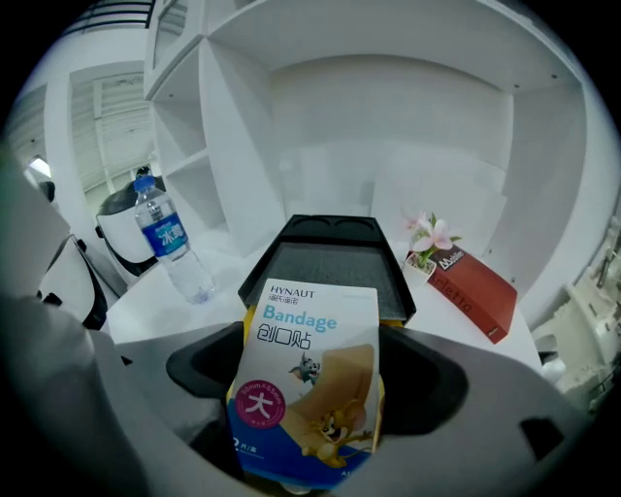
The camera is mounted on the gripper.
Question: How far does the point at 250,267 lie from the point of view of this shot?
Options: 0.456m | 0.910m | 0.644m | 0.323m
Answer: 0.323m

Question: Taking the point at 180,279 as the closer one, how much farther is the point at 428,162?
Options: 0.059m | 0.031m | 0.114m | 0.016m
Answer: 0.114m

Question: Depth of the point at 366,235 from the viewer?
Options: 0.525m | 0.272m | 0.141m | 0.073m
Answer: 0.272m

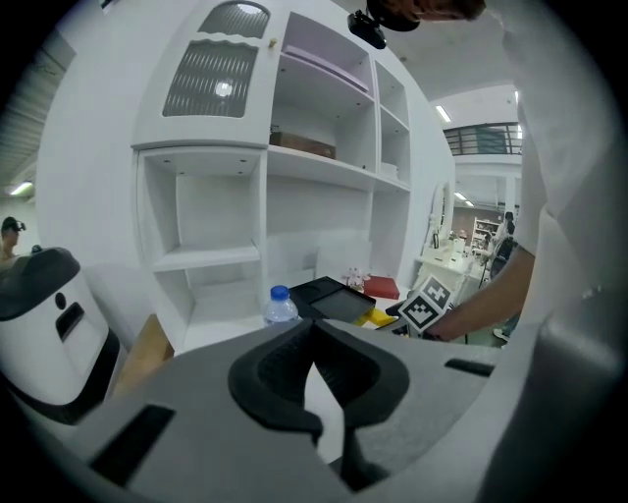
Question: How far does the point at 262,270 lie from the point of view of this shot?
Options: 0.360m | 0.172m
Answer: 0.360m

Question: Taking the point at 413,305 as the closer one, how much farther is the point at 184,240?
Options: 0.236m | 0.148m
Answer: 0.236m

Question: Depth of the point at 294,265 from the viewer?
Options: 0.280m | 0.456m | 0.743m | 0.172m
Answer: 0.743m

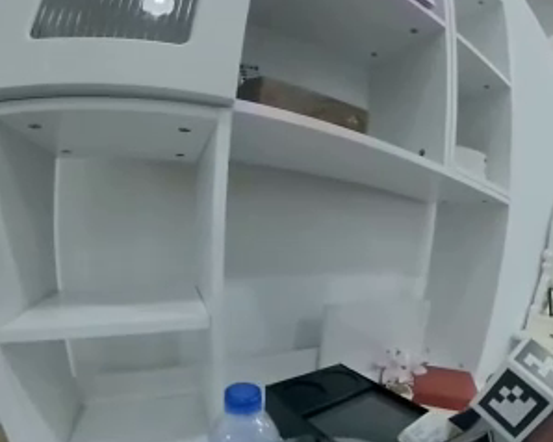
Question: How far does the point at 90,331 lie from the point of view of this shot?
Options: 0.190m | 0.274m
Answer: 0.274m

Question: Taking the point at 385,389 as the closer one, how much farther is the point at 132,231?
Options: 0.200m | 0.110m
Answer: 0.110m

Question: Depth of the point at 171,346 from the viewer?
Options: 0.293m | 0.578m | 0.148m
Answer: 0.578m

